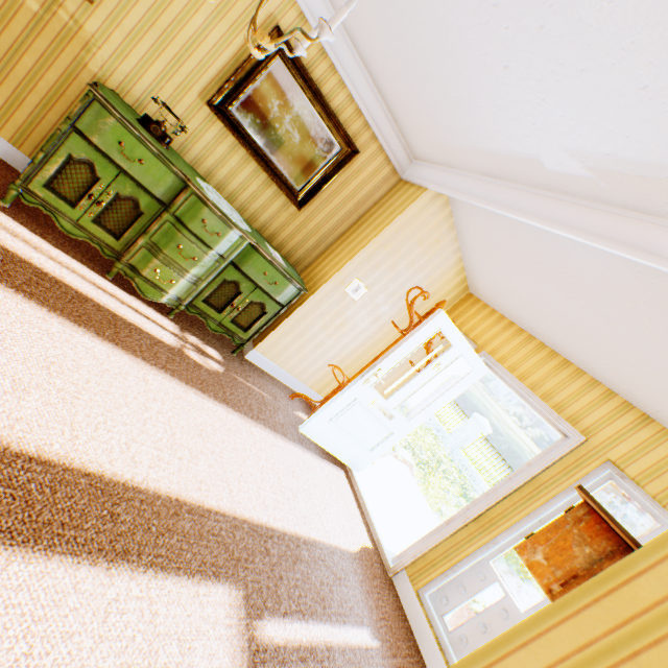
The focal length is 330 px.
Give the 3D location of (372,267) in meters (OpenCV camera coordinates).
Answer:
(0.47, -0.82, 4.14)

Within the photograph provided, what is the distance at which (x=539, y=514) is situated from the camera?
2994 millimetres

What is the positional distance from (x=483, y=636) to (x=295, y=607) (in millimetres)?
1792

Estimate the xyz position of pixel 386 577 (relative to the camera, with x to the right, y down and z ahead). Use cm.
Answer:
(52, 241, 331)

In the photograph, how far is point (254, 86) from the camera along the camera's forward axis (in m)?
3.36

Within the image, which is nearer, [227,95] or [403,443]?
[227,95]

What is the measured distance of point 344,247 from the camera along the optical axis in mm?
4246

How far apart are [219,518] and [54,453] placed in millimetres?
1041

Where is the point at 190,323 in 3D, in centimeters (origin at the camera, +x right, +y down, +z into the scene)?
(-162, -12, 376)

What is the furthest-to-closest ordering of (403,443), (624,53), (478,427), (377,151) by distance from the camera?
(478,427) > (403,443) > (377,151) > (624,53)

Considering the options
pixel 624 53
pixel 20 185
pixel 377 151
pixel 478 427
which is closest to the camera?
pixel 624 53

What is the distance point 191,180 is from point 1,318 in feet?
5.71

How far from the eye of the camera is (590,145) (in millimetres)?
1921

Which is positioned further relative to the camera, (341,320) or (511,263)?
(341,320)

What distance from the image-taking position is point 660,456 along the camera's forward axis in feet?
8.81

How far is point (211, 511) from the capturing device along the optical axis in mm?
2195

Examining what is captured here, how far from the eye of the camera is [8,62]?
9.19 ft

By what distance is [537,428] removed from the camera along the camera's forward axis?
6347 cm

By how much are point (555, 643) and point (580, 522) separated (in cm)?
56

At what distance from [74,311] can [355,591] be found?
10.3 ft

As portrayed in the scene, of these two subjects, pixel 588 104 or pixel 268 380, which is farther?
pixel 268 380

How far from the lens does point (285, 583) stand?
2.27 meters

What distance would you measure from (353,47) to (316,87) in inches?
19.6
